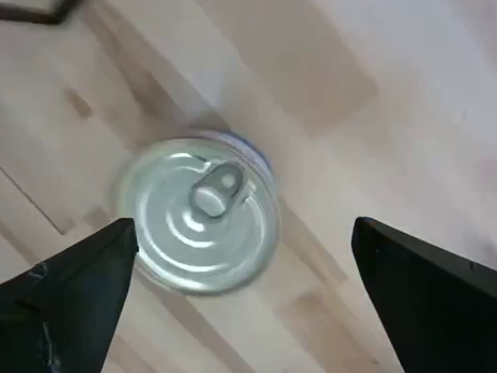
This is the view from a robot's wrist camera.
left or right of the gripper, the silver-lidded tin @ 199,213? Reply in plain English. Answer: With respect to the fingers, the silver-lidded tin @ 199,213 is located on the left.
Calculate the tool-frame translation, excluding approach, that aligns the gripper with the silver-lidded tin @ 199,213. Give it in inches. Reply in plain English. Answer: The sideways and vertical offset from the gripper's axis to the silver-lidded tin @ 199,213 is 0.9 inches left and 1.6 inches down.
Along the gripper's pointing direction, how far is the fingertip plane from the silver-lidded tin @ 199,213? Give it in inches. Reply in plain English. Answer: The remaining forward travel before the fingers are even with the silver-lidded tin @ 199,213 is 3.7 inches.
